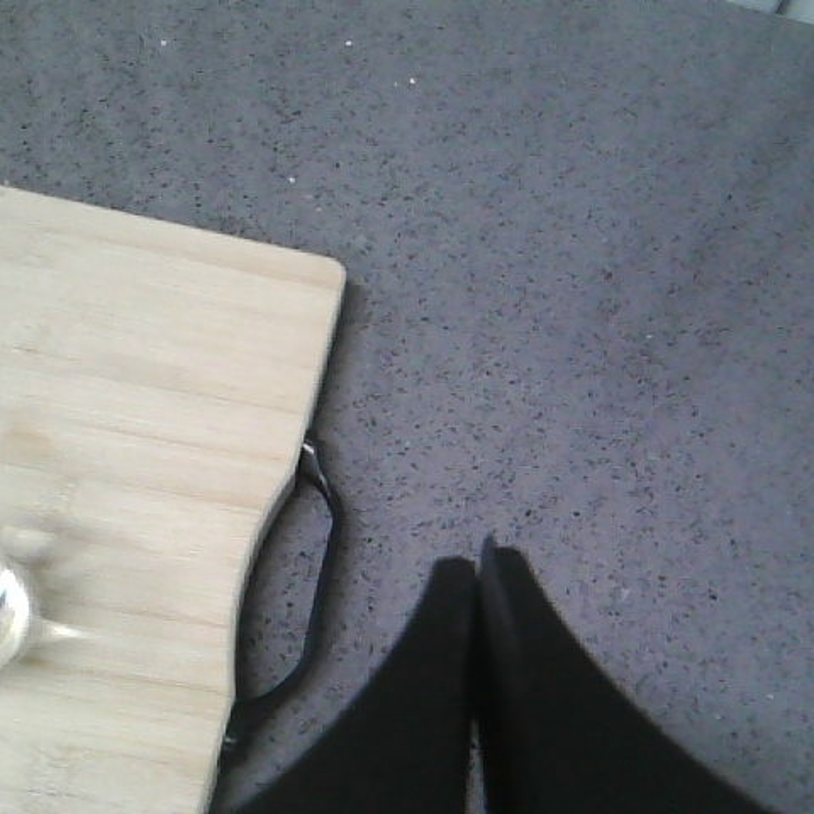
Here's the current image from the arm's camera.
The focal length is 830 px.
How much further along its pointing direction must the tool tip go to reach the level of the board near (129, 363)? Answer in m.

about 0.193 metres

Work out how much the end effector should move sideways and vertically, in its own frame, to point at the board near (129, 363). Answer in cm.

left: 12.6 centimetres, then down: 2.8 centimetres

